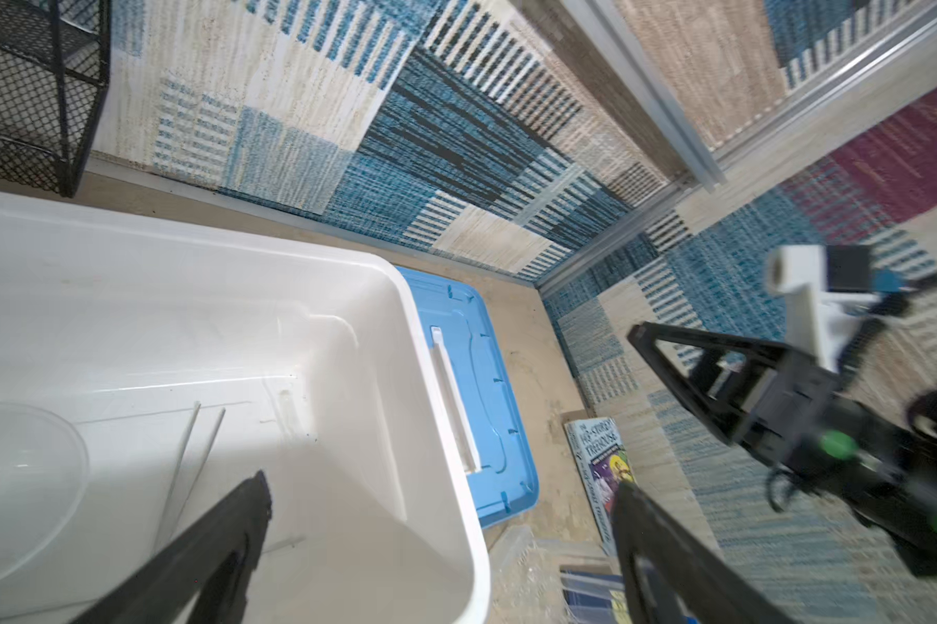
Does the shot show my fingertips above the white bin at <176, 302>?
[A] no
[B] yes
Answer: A
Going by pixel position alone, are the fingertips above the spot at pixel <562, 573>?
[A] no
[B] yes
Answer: B
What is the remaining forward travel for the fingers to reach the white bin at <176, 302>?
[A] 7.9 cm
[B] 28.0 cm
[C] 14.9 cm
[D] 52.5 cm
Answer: C
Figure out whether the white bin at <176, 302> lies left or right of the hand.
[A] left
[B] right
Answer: A
